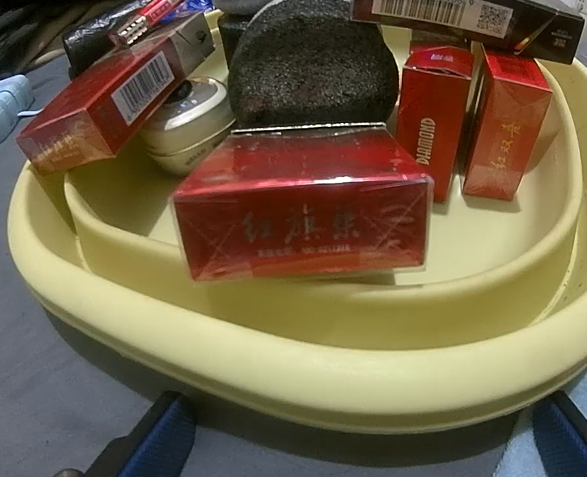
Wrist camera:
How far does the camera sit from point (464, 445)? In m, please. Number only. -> 0.092
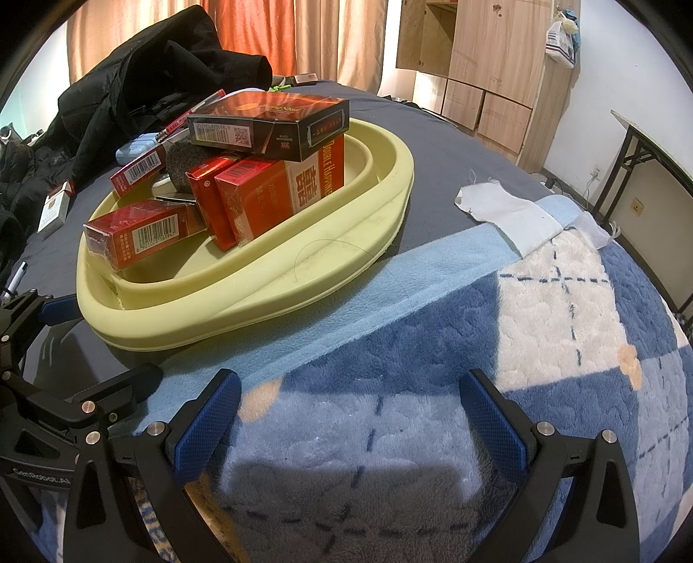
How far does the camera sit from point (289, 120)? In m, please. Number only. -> 0.112
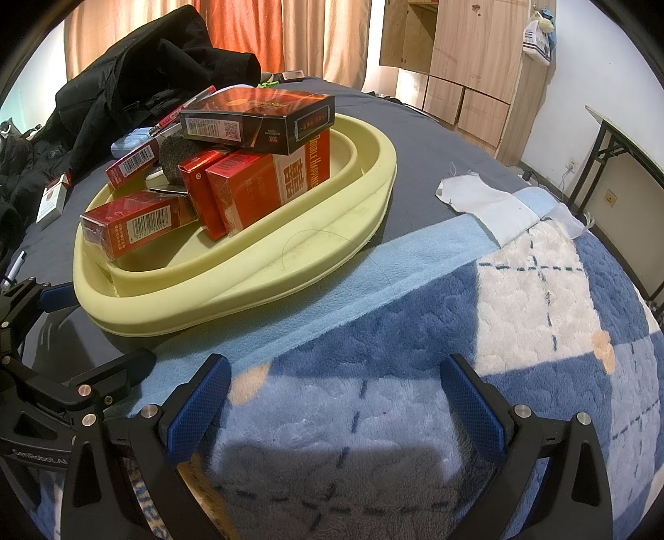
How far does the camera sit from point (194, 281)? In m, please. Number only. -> 0.103
